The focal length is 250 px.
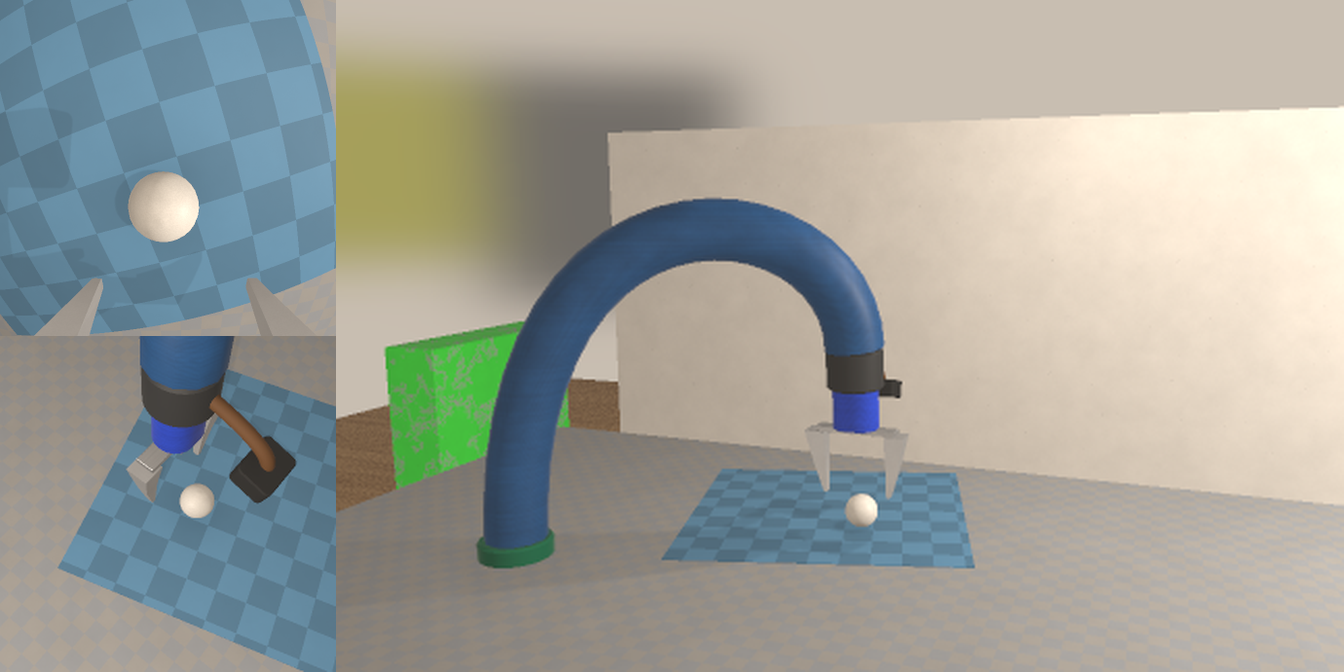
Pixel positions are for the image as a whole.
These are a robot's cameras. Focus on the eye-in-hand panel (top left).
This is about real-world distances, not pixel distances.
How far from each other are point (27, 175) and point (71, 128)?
0.053 metres

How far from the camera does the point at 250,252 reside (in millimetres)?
179

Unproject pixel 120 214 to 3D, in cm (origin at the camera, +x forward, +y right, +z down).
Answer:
(17.3, -3.4, 3.3)

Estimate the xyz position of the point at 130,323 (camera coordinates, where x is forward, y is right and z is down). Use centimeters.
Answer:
(19.9, -3.6, 14.6)

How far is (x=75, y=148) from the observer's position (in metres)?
0.163

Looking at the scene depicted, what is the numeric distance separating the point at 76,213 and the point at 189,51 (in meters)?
0.139

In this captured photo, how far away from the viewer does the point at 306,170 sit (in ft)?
0.536

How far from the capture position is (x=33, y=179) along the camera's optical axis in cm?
16.9

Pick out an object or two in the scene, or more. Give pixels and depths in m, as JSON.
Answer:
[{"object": "ball", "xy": [162, 206], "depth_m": 0.127}]

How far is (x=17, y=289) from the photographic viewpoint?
0.195 m

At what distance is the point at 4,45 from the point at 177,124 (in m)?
0.150

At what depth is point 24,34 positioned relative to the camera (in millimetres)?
144

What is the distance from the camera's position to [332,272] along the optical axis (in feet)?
0.609

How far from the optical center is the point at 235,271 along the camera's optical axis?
0.600ft

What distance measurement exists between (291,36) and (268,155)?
3.48 inches
